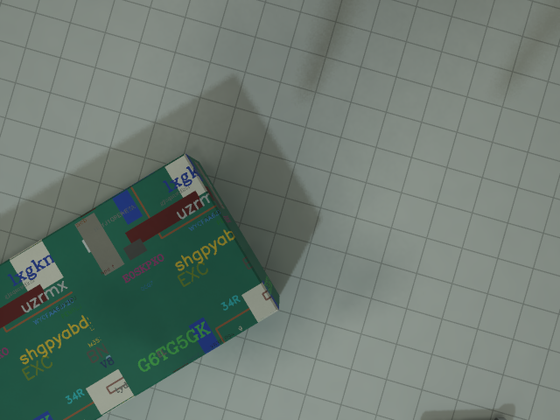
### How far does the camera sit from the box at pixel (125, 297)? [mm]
219 millimetres

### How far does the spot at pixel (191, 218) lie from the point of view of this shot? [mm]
219 millimetres

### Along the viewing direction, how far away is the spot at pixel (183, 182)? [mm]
219 millimetres

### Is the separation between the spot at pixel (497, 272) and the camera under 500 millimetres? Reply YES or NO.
YES

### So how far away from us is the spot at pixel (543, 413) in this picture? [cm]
25.5 centimetres

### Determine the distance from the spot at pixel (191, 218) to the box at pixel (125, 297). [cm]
4.3 centimetres

